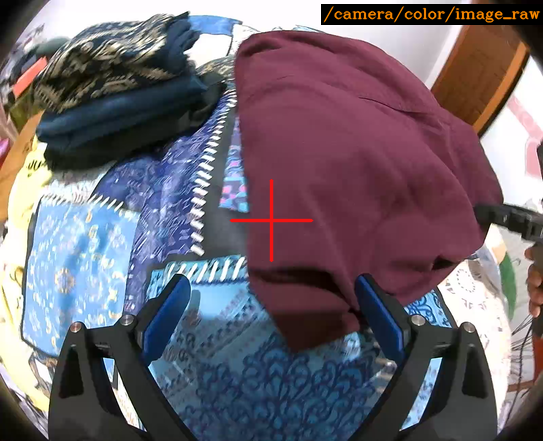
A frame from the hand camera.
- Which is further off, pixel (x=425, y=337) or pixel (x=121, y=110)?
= pixel (x=121, y=110)
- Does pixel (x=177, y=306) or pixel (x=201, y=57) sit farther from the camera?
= pixel (x=201, y=57)
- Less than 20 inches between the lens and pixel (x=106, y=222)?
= Yep
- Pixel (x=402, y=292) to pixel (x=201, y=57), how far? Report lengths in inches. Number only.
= 22.8
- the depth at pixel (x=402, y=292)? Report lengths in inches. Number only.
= 4.7
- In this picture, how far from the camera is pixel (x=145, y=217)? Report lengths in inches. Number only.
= 7.3
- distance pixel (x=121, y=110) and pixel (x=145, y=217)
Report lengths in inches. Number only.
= 5.0
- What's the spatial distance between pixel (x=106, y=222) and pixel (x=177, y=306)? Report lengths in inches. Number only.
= 6.5
